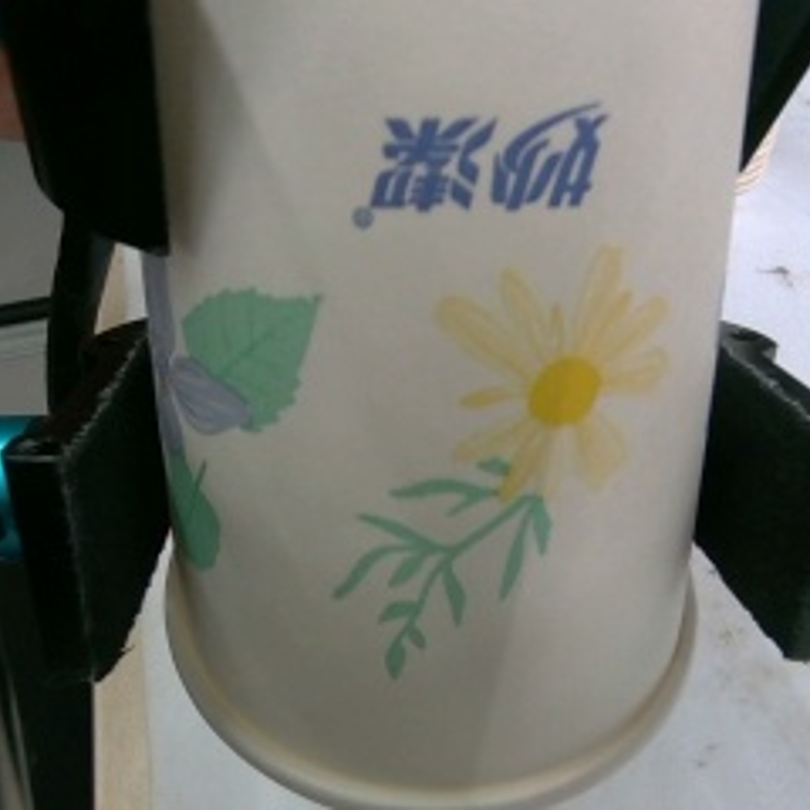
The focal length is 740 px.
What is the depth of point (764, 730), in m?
0.166
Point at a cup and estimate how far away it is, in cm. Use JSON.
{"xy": [440, 339], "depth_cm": 6.7}
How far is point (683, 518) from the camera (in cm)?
8.8
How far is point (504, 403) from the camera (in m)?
0.070
